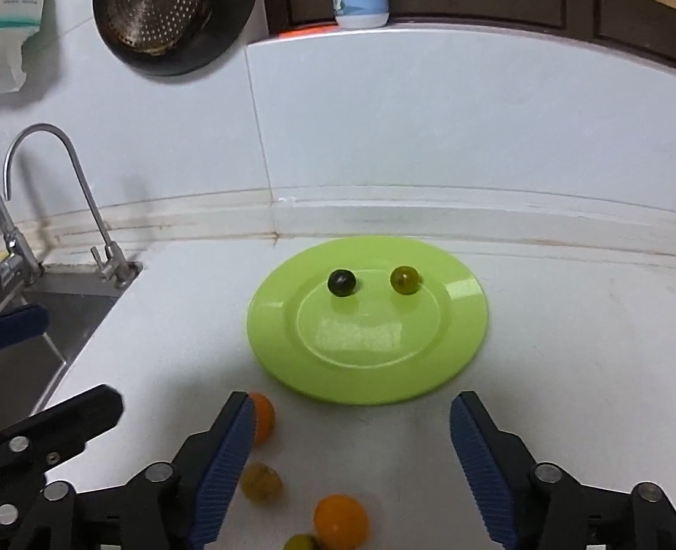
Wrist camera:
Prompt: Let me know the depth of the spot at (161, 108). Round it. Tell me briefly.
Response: Maybe 42 centimetres.

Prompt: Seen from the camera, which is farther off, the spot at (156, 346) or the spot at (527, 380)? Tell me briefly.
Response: The spot at (156, 346) sits farther back.

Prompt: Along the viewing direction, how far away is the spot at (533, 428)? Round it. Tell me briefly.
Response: Somewhere near 24 centimetres.

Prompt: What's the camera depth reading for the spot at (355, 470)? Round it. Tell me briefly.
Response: Approximately 24 centimetres.

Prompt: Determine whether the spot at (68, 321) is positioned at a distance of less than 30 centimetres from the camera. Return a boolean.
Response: False

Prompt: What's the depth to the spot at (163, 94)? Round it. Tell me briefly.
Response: It's 40 centimetres away.

